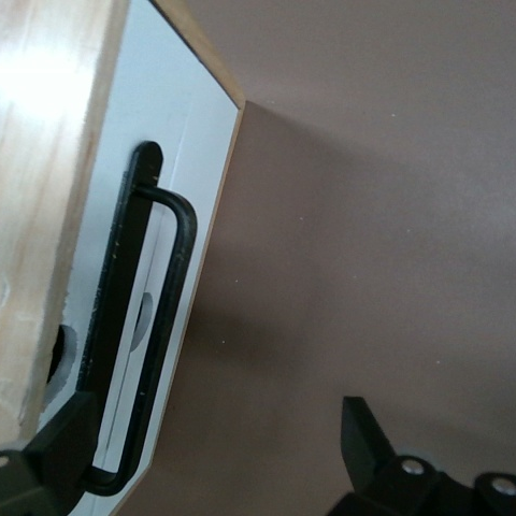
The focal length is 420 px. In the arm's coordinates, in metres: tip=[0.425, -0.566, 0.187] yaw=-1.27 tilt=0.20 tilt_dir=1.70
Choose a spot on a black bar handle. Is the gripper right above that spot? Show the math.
Black bar handle: at (103, 483)
Where the gripper would land: (280, 321)
Offset right in the picture ≈ -0.067 m
Offset up in the picture ≈ -0.047 m
Picture right, in the arm's axes = (cos(yaw), sin(yaw)) = (cos(-1.27), sin(-1.27)) = (0.296, -0.955)
Picture up, in the arm's axes = (-sin(yaw), cos(yaw)) = (0.955, 0.296)
Move = offset right × picture right + offset up × picture up = -0.067 × (0.296, -0.955) + (-0.047) × (0.955, 0.296) = (-0.065, 0.050) m
Target = tip + move = (0.425, -0.566) + (-0.065, 0.050) = (0.360, -0.516) m
Distance to move = √((-0.065)² + 0.050²) = 0.082 m
Lined up (within 0.02 m)? 0.082 ≥ 0.02, so no
